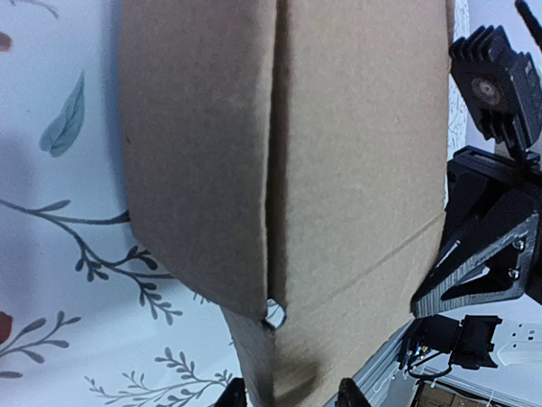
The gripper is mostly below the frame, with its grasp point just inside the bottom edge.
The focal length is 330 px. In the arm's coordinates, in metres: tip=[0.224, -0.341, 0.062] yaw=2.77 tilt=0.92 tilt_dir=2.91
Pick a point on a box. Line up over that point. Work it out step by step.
Box: pixel (285, 122)
Spot straight below the gripper: (292, 394)
Gap right in the image ≈ -0.012 m
Gap up in the image ≈ 0.079 m
Image right, in the arm's axes = (cos(yaw), sin(yaw)) = (cos(2.77), sin(2.77)) = (-0.932, 0.363)
Image up, in the arm's axes = (-sin(yaw), cos(yaw)) = (-0.363, -0.932)
Move = gap right × image right + gap up × image up = -0.012 × (-0.932, 0.363) + 0.079 × (-0.363, -0.932) = (-0.017, -0.078) m
New position = tip + move = (0.224, -0.341) + (-0.017, -0.078) = (0.207, -0.419) m
Distance to move = √((-0.017)² + (-0.078)²) = 0.080 m
Lined up already (within 0.02 m)? 0.080 ≥ 0.02, so no
